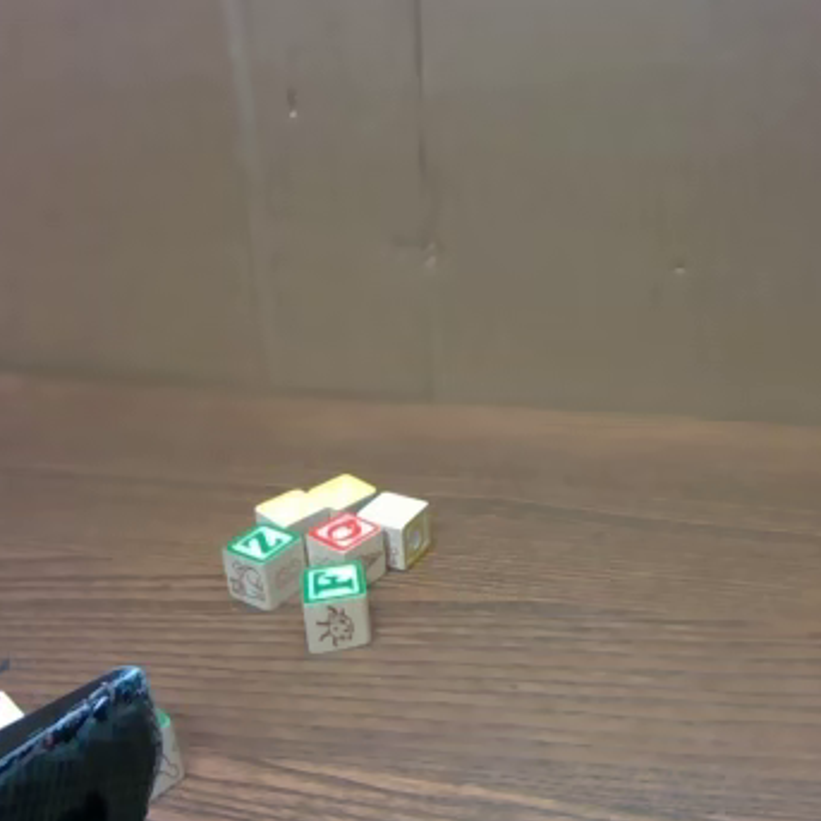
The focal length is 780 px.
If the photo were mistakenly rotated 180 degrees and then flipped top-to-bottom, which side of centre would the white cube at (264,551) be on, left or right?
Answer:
right
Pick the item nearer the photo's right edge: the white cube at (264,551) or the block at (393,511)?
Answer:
the block
